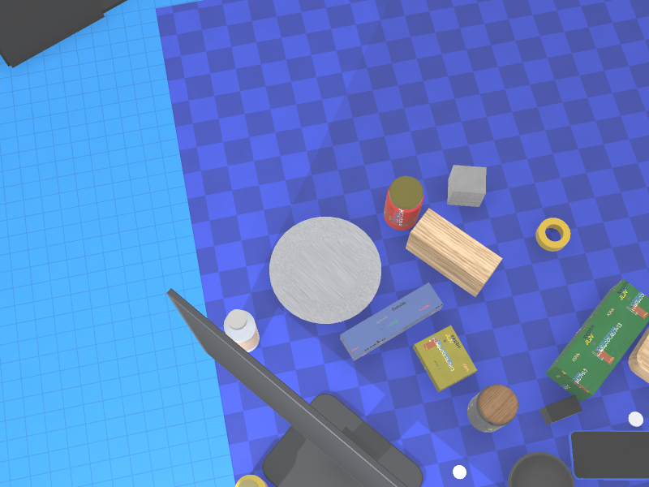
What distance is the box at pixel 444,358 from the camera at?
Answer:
Around 1.37 m
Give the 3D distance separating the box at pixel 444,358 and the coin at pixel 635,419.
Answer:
Around 0.33 m
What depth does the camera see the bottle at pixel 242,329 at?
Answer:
Around 1.29 m
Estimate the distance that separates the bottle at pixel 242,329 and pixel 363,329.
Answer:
Around 0.21 m
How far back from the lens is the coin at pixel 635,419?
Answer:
Around 1.36 m
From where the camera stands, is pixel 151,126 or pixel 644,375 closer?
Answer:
Pixel 644,375
